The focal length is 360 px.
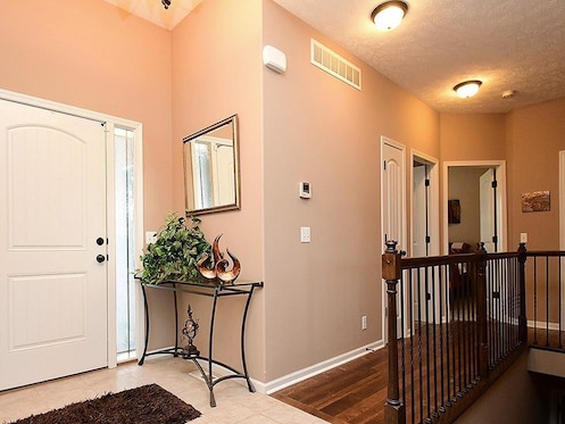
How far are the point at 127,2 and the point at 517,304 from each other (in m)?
4.83

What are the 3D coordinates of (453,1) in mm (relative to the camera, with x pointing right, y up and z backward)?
(1320, 1633, -2986)

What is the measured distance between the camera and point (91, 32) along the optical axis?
125 inches

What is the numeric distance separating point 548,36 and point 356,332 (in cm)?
322

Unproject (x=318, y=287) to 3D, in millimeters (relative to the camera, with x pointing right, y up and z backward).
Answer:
(310, -655, -3156)

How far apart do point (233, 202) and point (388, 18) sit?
1.91 meters

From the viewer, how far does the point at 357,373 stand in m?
3.06

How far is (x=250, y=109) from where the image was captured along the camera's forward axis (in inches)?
113

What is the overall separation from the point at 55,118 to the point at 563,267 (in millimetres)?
5800

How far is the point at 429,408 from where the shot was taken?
2105 mm

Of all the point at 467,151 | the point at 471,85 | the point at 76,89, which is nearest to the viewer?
the point at 76,89

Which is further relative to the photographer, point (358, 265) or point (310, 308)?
point (358, 265)

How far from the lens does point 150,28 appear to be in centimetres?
358

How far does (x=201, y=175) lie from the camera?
130 inches

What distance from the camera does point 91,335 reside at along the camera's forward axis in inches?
119

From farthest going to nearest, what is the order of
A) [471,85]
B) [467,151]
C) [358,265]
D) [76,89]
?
[467,151], [471,85], [358,265], [76,89]

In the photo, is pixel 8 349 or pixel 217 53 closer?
pixel 8 349

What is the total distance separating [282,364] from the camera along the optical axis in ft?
9.08

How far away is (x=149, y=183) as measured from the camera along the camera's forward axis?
3486 millimetres

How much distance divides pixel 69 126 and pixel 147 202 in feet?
2.98

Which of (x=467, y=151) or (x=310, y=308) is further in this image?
(x=467, y=151)

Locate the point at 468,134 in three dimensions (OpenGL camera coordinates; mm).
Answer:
(2629, 1085, -5359)

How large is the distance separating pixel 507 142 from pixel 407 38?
2762 millimetres
